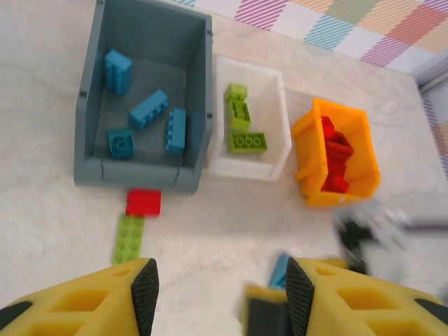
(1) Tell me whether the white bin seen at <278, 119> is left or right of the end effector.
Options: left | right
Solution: right
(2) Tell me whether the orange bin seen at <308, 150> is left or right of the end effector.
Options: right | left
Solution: right
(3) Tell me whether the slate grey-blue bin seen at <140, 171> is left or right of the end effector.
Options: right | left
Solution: left
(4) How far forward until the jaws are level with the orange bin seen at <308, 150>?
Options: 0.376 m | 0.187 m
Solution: 0.376 m
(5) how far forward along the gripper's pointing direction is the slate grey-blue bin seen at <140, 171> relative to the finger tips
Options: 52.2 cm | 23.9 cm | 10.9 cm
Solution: 23.9 cm
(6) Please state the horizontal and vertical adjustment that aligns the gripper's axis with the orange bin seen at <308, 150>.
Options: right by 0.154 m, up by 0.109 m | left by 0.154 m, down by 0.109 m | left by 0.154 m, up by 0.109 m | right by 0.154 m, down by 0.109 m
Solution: right by 0.154 m, down by 0.109 m
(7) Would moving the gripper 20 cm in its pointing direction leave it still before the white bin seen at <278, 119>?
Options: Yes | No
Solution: Yes
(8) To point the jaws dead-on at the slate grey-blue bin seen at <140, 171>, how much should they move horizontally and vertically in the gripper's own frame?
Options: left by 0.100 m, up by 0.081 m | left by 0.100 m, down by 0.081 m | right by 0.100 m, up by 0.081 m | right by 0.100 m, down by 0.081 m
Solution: left by 0.100 m, down by 0.081 m
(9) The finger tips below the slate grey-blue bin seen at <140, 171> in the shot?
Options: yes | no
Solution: yes
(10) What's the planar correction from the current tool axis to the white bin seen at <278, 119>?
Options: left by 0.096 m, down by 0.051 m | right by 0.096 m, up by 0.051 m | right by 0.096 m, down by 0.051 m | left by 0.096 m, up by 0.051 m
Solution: right by 0.096 m, down by 0.051 m
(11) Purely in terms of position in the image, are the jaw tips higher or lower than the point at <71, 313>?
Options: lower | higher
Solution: higher
